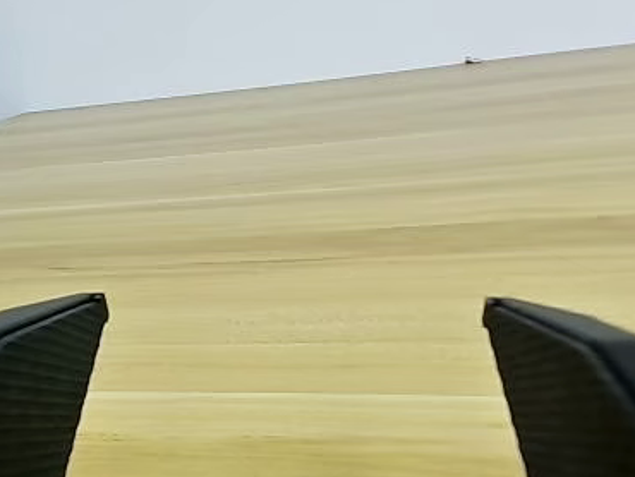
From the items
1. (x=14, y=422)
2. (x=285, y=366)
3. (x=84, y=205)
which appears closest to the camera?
(x=14, y=422)

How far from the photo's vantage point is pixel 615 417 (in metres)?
0.062

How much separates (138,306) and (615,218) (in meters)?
0.238

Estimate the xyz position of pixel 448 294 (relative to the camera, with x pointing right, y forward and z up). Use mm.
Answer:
(55, 223, -24)

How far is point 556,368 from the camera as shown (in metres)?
0.075

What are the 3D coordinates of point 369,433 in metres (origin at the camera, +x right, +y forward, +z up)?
(0.016, 0.156, -0.059)

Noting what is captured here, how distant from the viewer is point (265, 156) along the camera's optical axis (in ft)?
1.378

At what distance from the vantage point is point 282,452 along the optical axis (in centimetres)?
15.1

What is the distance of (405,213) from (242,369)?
152mm

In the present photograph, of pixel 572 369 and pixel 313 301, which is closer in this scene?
pixel 572 369

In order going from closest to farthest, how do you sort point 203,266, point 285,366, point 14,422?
point 14,422 → point 285,366 → point 203,266

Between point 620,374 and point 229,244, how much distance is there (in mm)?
237

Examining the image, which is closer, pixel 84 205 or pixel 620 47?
pixel 84 205

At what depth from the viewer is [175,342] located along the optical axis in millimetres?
204

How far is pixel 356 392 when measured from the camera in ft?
0.565

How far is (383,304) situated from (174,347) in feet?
0.289

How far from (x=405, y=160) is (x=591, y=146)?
121 mm

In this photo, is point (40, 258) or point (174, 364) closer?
point (174, 364)

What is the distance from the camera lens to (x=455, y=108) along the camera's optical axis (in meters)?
0.486

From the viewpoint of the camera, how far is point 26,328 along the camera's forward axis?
0.230 ft

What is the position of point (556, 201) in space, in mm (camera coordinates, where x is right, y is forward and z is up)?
(131, 297, 20)

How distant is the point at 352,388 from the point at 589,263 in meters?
0.129

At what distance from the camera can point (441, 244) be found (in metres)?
0.264
